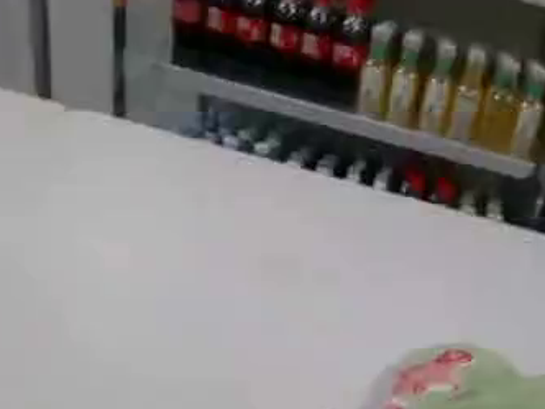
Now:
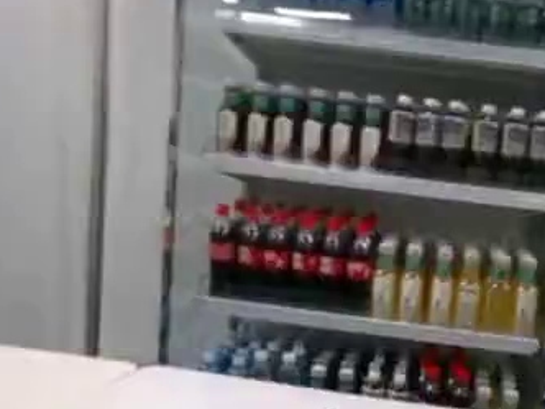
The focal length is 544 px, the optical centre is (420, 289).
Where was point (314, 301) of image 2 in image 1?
[293, 86]
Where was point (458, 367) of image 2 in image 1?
[444, 183]
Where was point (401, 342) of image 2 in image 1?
[386, 147]
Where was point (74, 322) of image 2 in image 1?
[23, 85]
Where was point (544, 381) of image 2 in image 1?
[532, 208]
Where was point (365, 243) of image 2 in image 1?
[356, 25]
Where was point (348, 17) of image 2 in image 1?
out of view
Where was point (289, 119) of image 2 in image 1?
out of view
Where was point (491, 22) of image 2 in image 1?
out of view
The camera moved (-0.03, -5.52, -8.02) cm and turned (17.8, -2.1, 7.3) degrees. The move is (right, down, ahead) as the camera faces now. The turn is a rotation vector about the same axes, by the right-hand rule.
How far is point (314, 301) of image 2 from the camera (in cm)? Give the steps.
In image 1: (293, 86)
Lens distortion: small
Without the rotation = (293, 86) rotated by (-17.8, 2.1, -7.3) degrees = (308, 279)
Disparity in y = 279 - 301 = -22 px
Pixels from centre = 279 - 289 = -10 px
Depth = (focal length * move down - pixels from centre * move ahead) / disparity = (544 * (-5.52) - (-10) * (-8.02)) / (-22) = (-3002.88 - 80.2) / (-22) = -3083.08 / (-22) = 140.1 cm
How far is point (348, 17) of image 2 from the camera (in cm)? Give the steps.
In image 1: out of view, so can't triangulate
Depth by eye ~ 136.4 cm
